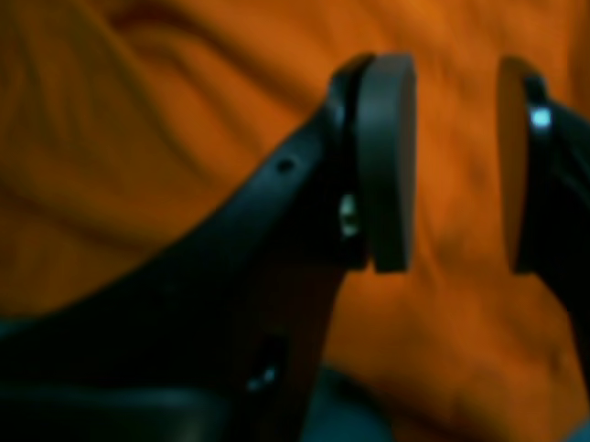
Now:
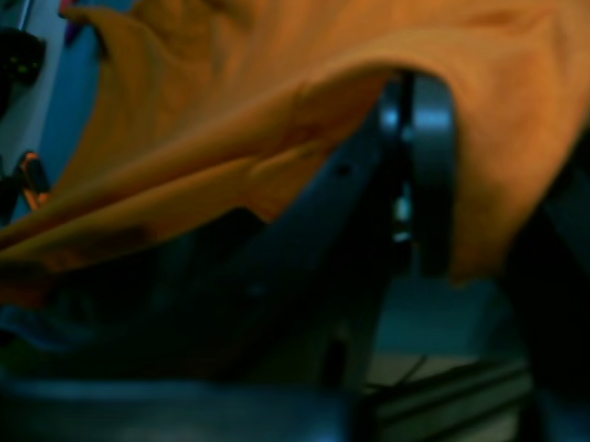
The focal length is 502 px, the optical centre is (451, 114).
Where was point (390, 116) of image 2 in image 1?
on the gripper
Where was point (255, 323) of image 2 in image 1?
on the gripper
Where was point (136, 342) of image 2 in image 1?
on the gripper
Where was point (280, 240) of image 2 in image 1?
on the gripper
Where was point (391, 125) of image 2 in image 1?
on the gripper
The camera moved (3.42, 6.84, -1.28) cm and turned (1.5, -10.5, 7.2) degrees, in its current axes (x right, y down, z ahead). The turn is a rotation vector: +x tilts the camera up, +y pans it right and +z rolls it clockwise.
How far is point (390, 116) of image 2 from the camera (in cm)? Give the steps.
In image 1: it moves with the camera, so can't triangulate
Depth by eye ≈ 9.3 cm
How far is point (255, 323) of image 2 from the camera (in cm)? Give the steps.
In image 1: it moves with the camera, so can't triangulate
Depth by eye ≈ 5.3 cm
